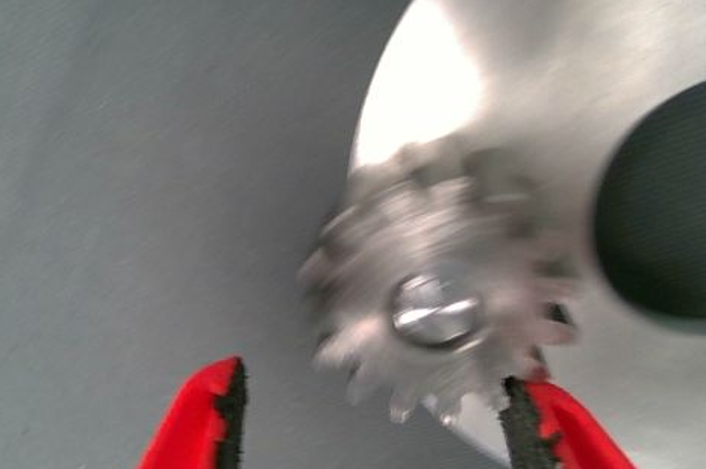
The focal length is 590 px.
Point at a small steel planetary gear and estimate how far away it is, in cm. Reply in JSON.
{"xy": [438, 285], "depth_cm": 9.1}
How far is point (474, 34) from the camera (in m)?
0.099
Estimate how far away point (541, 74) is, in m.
0.099
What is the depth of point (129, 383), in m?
0.146
